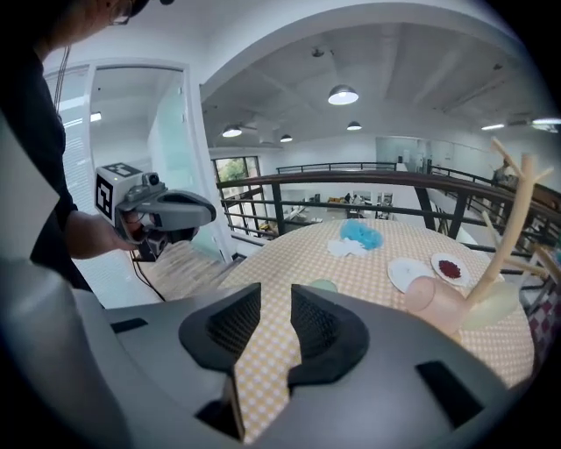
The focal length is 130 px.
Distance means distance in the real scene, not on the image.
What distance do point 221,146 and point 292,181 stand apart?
4692 millimetres

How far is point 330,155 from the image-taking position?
545.7 centimetres

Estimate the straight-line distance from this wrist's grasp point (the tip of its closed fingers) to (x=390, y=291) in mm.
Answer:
356

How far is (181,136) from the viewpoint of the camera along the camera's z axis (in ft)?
3.598

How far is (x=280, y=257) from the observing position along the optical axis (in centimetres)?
46.5

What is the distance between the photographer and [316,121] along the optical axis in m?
4.848

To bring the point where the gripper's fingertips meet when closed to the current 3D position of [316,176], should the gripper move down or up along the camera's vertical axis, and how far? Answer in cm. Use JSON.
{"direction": "up", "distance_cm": 36.8}

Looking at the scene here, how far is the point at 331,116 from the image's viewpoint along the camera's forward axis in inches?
173.26

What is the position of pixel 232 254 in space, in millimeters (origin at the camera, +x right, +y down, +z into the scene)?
(-598, 446, 1685)

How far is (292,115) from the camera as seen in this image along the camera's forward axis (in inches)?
175.91

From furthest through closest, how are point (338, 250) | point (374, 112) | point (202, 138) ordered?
point (374, 112) → point (202, 138) → point (338, 250)

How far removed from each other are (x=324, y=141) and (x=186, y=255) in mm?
6508

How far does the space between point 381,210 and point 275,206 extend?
84.9 centimetres

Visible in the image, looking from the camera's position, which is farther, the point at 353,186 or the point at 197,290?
the point at 353,186

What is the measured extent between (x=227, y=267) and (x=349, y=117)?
6.442m

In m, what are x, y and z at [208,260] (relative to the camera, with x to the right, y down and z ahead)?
(-1.005, 0.561, 1.751)

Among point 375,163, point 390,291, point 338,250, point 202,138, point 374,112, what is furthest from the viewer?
point 375,163

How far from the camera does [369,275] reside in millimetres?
318

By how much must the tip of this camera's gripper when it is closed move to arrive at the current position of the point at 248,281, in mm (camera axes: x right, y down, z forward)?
(-82, 129, 272)

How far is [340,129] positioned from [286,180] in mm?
5647

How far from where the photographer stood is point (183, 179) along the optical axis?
4.577ft

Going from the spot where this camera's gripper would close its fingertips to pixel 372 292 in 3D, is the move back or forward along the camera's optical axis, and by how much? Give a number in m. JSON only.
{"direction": "forward", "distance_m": 0.164}

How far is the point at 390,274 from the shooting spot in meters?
0.295

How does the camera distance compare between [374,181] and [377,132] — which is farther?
[377,132]

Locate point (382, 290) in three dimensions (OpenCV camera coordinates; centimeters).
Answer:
(27.1, 17.9, 26.5)

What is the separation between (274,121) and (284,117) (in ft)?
1.541

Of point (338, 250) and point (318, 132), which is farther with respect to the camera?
point (318, 132)
